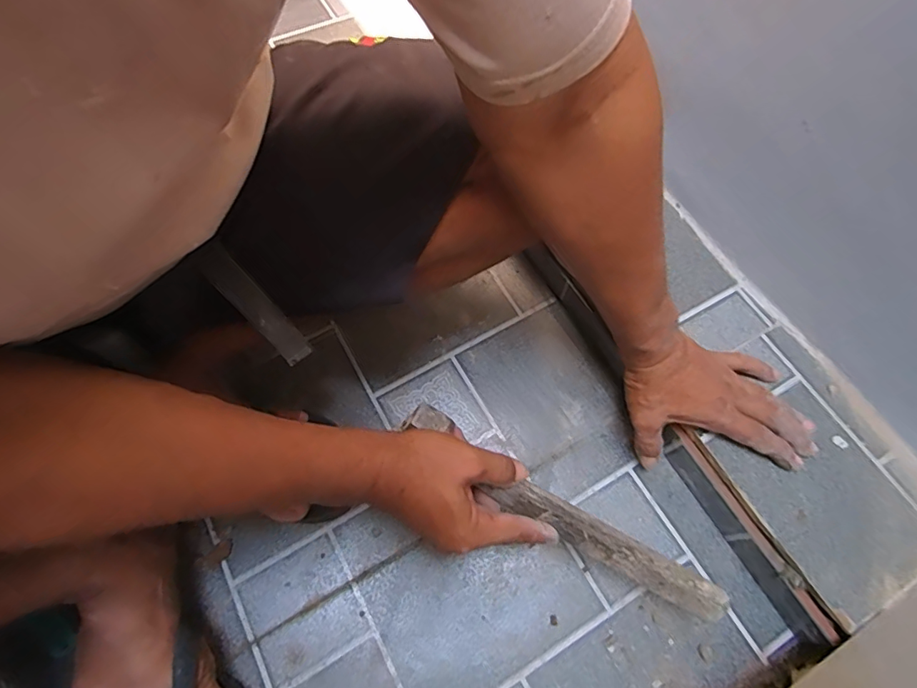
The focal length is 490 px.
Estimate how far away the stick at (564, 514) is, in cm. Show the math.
Opposite edges: (406, 420), (719, 616)
True span ≈ 30.7 cm
Span in the image = √((719 - 406)² + (616 - 420)²) = 369 px
Distance from the camera = focal length × true span / span in the image = 490 × 30.7 / 369 = 40.8 cm
